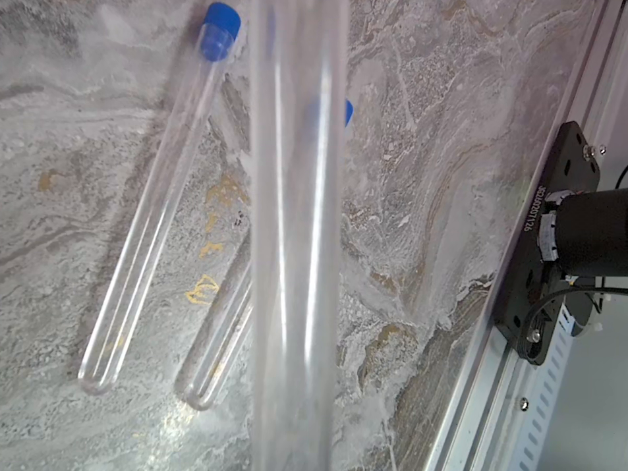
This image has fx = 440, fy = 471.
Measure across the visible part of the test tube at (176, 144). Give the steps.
Actual span: about 16.2 cm
Edge pixels: (91, 392), (225, 4)
Span in pixels = sqrt((225 - 91)^2 + (392 - 4)^2) = 410 px
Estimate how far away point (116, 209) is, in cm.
18.0
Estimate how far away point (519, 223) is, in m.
0.356
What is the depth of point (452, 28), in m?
0.308
